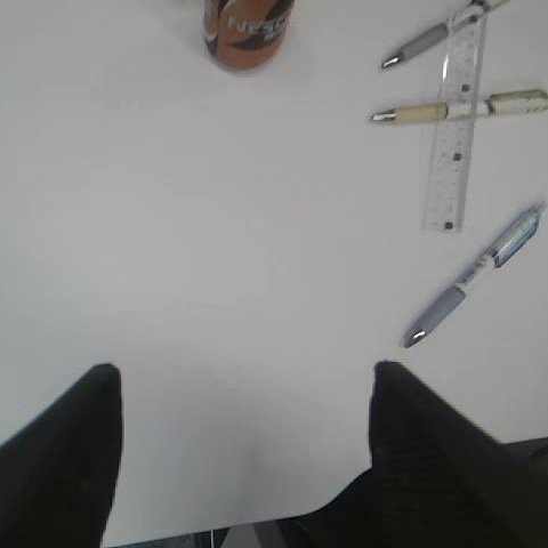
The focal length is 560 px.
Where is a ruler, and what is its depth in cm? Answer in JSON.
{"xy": [443, 210], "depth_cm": 40.8}
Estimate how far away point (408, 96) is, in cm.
41.7
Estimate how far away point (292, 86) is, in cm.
41.1
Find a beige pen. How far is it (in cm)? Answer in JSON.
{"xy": [526, 102], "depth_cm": 41.7}
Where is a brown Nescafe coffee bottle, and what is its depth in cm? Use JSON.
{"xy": [244, 29], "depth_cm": 34.6}
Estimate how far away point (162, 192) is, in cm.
39.3
